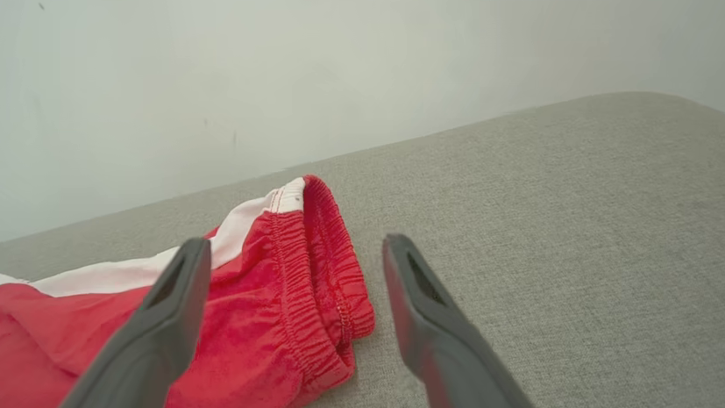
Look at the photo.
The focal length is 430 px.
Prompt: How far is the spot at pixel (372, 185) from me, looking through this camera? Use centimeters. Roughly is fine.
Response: Looks like 38 cm.

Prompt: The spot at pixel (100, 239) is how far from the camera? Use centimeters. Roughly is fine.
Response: Close to 41 cm.

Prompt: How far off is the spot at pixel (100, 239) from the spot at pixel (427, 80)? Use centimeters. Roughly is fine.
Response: Around 47 cm, point to point.

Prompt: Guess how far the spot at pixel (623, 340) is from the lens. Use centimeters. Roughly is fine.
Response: Maybe 21 cm.

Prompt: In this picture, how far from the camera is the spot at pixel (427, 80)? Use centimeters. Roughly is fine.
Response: Roughly 63 cm.

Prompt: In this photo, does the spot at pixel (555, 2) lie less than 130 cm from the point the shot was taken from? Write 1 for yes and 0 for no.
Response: 1

